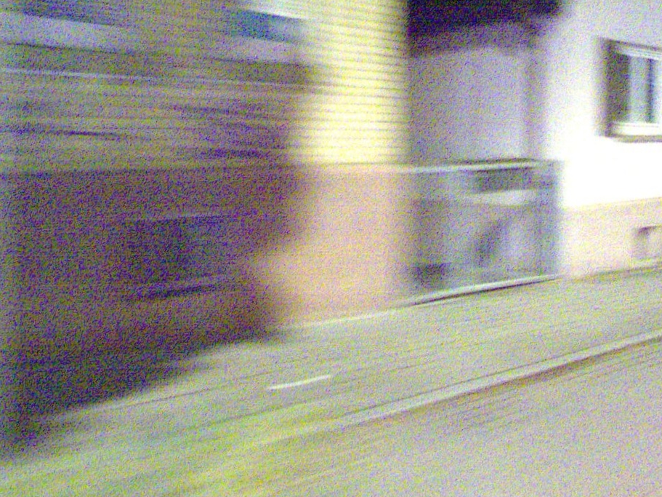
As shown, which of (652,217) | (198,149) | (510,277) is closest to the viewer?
(198,149)

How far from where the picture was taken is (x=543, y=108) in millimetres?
9260

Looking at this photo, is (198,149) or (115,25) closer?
(115,25)

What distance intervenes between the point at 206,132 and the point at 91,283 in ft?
4.72

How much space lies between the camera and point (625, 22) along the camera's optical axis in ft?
31.8

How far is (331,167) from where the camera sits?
651cm

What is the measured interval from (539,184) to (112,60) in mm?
5877

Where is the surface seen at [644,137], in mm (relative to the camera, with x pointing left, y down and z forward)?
(-4594, -1566, 10291)

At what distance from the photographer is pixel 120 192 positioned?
540 cm

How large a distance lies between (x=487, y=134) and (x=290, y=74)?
4.72 meters

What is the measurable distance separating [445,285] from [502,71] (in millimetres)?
3224

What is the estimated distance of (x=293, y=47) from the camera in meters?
6.24

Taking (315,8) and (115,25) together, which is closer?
(115,25)

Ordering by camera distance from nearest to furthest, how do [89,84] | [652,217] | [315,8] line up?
1. [89,84]
2. [315,8]
3. [652,217]

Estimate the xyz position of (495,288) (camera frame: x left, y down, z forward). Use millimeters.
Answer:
(-1910, 437, 8357)

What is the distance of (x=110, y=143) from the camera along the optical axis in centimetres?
538

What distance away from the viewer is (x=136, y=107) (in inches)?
216

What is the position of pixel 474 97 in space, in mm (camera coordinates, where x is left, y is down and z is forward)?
(-2084, -2090, 10219)

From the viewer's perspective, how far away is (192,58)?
5684mm

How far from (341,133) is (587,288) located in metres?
3.69

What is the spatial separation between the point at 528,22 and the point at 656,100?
3.11 meters

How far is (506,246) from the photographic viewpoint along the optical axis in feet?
28.0

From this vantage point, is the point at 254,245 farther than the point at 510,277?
No
